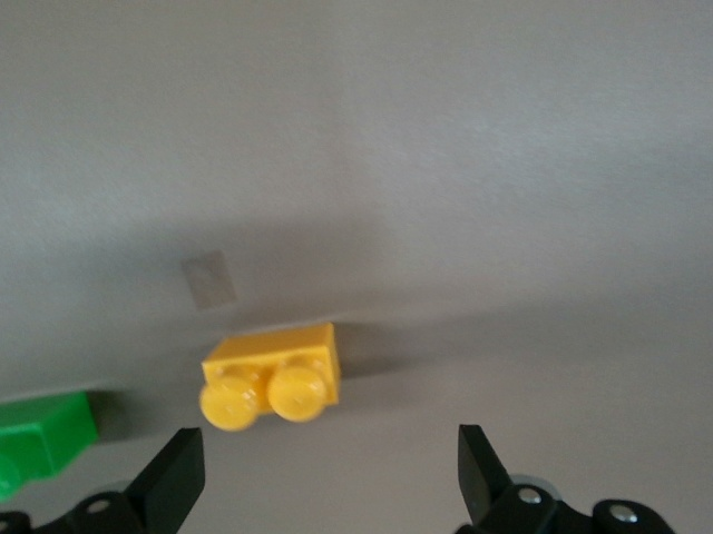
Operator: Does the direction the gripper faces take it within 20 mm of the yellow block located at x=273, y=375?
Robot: No.
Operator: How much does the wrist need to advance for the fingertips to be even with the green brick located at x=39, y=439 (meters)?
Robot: About 0.050 m.
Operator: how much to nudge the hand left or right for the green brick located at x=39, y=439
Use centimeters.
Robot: Left: 15.2 cm.
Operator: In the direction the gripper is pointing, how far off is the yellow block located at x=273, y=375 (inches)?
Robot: About 1.7 in.
